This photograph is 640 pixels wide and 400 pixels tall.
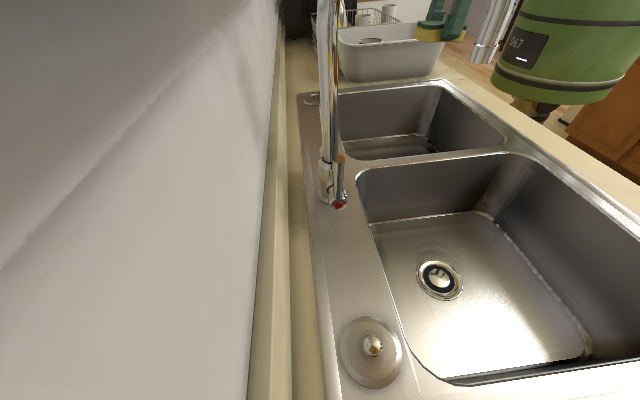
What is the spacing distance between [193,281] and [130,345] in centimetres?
4.0

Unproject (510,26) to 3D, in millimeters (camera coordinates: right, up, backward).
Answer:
(2978, 2712, -3603)

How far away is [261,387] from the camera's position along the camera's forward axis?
162 millimetres

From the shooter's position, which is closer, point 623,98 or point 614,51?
point 614,51

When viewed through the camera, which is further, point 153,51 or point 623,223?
point 623,223

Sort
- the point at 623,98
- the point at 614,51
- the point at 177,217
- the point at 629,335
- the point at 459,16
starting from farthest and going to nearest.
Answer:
the point at 623,98 → the point at 614,51 → the point at 459,16 → the point at 629,335 → the point at 177,217

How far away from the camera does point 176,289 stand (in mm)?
98

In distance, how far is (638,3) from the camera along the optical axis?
55.1 cm

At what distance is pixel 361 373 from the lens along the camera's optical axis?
0.24 m

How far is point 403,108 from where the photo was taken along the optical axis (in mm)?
799

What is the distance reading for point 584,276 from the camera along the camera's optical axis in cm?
39.8

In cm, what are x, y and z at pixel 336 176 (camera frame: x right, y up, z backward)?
(2.1, 3.0, -29.4)

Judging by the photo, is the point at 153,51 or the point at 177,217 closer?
the point at 153,51

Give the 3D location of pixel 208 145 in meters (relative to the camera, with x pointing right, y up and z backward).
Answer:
(-0.072, 0.035, -0.148)

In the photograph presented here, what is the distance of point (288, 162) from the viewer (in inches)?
20.01

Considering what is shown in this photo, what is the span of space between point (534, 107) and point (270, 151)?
1.02 meters

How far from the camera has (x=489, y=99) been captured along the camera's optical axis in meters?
0.66

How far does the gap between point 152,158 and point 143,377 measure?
77mm

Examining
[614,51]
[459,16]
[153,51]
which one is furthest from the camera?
[614,51]

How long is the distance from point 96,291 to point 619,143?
270.1cm

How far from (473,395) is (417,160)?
380 mm

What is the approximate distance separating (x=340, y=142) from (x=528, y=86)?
0.70 m

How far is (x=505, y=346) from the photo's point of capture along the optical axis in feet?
1.29
